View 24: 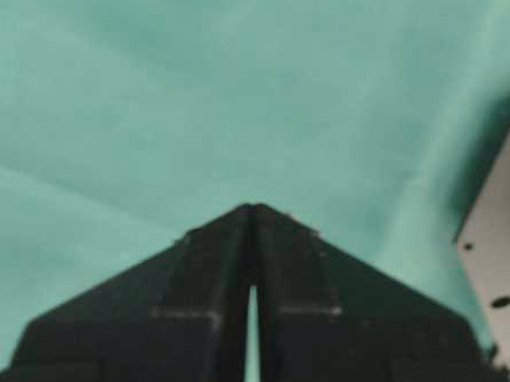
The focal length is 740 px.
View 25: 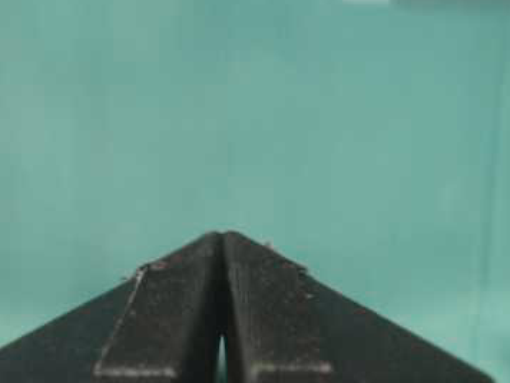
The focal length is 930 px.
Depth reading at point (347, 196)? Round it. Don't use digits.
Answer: forty-four centimetres
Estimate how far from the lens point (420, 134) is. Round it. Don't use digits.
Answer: forty-four centimetres
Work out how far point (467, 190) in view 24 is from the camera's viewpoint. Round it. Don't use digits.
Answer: forty-one centimetres
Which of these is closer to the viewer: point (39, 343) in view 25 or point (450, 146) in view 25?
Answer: point (39, 343) in view 25
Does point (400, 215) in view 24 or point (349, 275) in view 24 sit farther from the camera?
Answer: point (400, 215) in view 24
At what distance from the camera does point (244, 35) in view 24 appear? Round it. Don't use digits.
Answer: forty centimetres
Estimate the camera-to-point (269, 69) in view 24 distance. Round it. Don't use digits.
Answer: forty-one centimetres
